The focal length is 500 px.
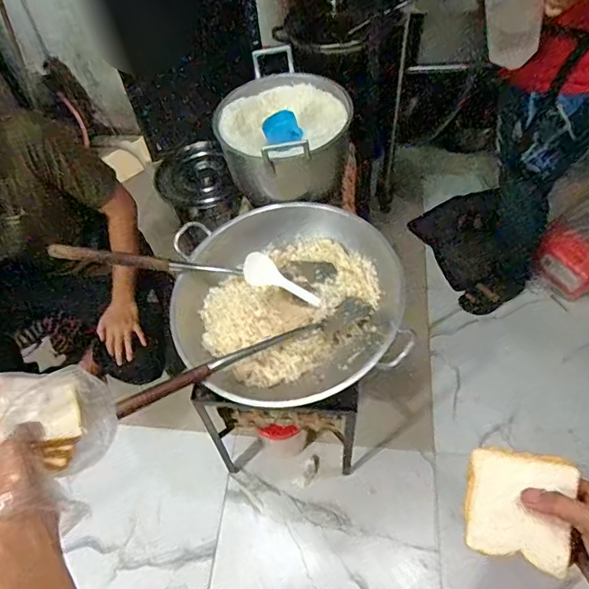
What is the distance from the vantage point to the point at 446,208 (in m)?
1.98

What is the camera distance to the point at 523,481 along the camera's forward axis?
49.6cm

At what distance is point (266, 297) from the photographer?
1.06 meters

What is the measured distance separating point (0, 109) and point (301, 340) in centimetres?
196.3

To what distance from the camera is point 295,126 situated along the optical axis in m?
1.10

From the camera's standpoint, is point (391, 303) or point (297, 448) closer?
point (391, 303)

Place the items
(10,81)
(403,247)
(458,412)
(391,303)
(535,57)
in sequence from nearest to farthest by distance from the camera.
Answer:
(391,303) < (535,57) < (458,412) < (403,247) < (10,81)

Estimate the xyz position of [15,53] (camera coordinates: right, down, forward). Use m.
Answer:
(-1.184, -1.021, 2.100)

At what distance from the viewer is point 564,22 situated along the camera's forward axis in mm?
1178

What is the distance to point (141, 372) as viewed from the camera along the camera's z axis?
133.3cm

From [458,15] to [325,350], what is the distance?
3.994 feet

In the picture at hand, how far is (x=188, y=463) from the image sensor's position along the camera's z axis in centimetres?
147.0

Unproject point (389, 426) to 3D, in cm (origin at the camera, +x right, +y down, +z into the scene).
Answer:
(29.4, 40.7, 152.5)

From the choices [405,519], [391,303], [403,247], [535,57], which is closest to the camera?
[391,303]

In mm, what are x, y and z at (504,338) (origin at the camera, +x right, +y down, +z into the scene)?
(769, 160, 1820)

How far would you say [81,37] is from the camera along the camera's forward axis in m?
2.17

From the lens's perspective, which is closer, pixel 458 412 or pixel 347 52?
pixel 347 52

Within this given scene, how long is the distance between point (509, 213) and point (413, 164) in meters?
0.43

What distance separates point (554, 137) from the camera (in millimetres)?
1401

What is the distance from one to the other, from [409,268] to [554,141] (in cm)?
65.9

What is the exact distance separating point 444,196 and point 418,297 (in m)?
0.46

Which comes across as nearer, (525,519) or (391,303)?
(525,519)

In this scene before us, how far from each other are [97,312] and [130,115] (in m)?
1.44
